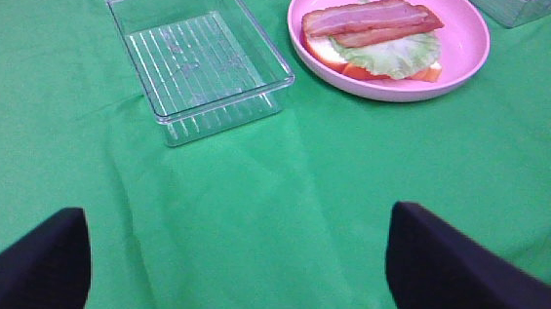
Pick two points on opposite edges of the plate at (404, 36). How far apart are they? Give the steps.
True span ≈ 20.6 cm
Edge pixels: (288, 13), (488, 53)
Span in the image = sqrt((488 - 288)^2 + (53 - 13)^2) = 204 px
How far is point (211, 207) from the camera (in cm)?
40.4
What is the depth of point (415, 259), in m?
0.105
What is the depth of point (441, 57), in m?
0.519
